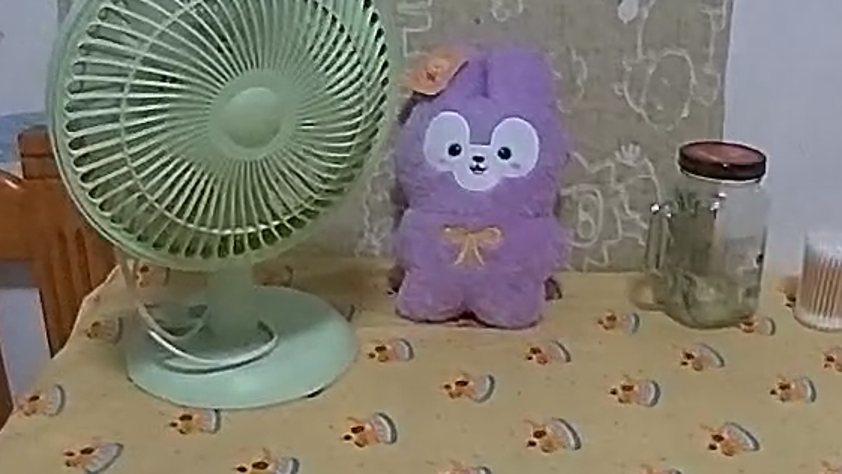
Slicing the image top to bottom at a point between the purple plush toy and the green fan, would the purple plush toy be in the left or right half?

right

In standard image coordinates, where y grows downward, which of the purple plush toy or the green fan has the larger y value?

the purple plush toy

Reading the image from its top edge downward, does the purple plush toy come before the green fan?

no

If the purple plush toy and the green fan were both pushed leftward across the camera's view, which of the green fan or the purple plush toy would be in the lead?

the green fan

